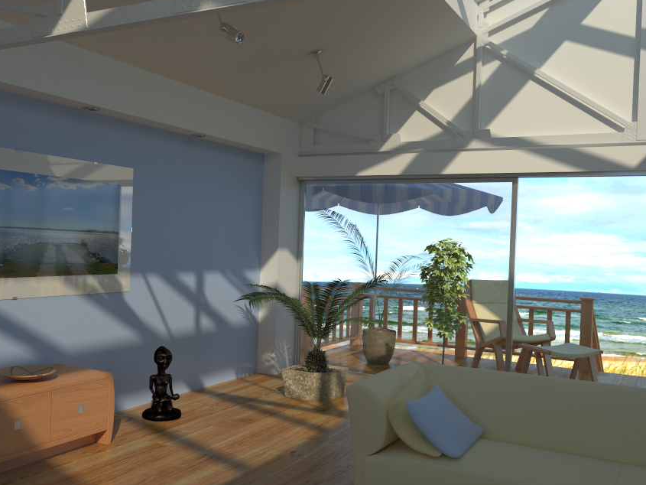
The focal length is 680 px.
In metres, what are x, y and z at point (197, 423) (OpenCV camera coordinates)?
(-0.90, 1.30, 4.84)

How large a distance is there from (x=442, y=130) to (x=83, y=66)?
10.9 ft

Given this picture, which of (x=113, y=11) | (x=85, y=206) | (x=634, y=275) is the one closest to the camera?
(x=113, y=11)

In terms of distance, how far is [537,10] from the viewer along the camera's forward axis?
19.7ft

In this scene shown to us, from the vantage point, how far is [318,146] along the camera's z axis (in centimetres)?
692

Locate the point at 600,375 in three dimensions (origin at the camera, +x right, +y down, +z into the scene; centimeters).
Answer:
(299, 144, 742)

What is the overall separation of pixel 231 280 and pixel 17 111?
266cm

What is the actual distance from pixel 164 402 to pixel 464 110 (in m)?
3.68

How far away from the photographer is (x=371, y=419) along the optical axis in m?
3.27

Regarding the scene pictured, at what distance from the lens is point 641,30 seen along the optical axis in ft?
18.5

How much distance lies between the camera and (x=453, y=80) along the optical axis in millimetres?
6340

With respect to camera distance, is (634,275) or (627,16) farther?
(634,275)

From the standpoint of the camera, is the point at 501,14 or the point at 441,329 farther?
the point at 501,14

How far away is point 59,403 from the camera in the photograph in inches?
153

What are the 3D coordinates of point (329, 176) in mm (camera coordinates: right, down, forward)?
(67, -664, 6826)

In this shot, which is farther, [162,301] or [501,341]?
[501,341]

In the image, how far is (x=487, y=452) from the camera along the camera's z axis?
3260mm

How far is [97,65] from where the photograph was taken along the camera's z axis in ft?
14.8

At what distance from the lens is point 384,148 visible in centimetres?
658

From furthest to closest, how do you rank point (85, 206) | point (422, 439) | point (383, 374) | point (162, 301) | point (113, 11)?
point (162, 301), point (85, 206), point (383, 374), point (422, 439), point (113, 11)

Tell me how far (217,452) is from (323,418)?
1.15 m

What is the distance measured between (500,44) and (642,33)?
1.14 m

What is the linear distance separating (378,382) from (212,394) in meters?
2.71
